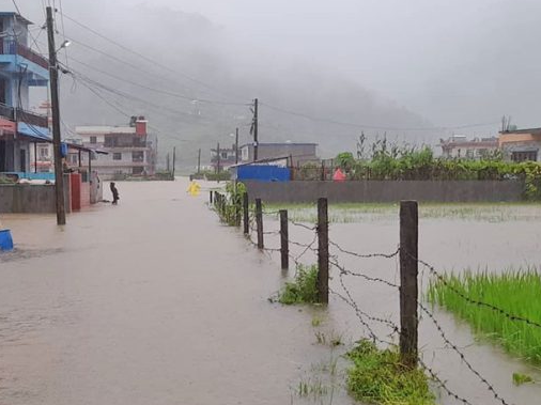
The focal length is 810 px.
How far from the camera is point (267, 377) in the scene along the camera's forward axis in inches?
288

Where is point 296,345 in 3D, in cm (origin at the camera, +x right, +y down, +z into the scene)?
(27, 151, 863)

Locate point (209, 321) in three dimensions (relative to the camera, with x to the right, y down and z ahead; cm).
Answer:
(-78, 149, 1013)

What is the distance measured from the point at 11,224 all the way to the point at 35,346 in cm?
2041

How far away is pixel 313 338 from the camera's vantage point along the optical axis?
8966 mm

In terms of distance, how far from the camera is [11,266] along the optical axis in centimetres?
1587

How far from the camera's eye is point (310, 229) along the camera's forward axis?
70.4 ft

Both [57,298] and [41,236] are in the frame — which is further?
[41,236]

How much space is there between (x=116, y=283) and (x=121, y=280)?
0.39 m

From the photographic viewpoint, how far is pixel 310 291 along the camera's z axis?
11.3 meters

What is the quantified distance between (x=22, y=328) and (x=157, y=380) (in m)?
3.10

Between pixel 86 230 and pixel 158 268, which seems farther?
pixel 86 230

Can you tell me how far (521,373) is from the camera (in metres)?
7.43

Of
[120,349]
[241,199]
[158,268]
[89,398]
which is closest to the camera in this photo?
[89,398]

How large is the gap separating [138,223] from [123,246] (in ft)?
28.4

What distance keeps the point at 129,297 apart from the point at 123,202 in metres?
36.7

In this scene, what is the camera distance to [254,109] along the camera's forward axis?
6875 cm

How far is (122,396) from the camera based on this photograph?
21.9 feet

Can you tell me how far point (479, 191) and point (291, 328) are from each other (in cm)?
3248

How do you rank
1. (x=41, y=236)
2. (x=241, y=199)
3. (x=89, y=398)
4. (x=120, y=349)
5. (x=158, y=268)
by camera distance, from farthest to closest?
(x=241, y=199) → (x=41, y=236) → (x=158, y=268) → (x=120, y=349) → (x=89, y=398)

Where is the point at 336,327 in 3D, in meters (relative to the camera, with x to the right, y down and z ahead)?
(0.75, 1.45, 9.51)

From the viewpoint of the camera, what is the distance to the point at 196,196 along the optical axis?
58294 mm
